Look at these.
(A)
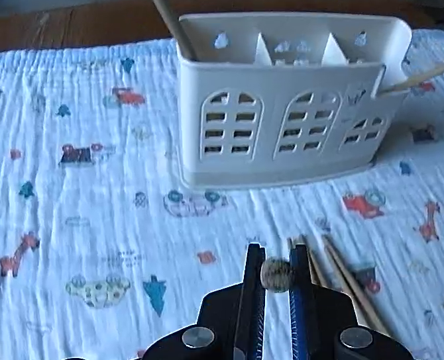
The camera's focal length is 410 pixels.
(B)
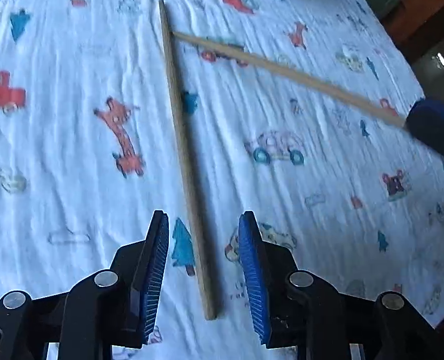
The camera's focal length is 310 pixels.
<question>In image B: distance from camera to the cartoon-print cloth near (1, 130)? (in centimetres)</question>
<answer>It's about 14.3 centimetres away.</answer>
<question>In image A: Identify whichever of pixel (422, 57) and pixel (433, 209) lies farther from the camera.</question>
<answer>Pixel (422, 57) is the farther one.</answer>
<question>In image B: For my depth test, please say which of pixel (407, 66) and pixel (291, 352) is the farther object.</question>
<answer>Pixel (407, 66), I'd say.</answer>
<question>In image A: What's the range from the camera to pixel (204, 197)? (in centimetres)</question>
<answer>Its depth is about 36.3 centimetres.</answer>
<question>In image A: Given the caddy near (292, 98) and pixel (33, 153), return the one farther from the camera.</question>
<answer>Probably pixel (33, 153).</answer>
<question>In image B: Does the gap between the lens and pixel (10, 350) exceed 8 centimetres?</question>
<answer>Nope</answer>
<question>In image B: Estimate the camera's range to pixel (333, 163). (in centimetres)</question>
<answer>Approximately 24.3 centimetres.</answer>
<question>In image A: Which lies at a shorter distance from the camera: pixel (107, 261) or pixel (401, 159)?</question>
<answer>Pixel (107, 261) is closer to the camera.</answer>
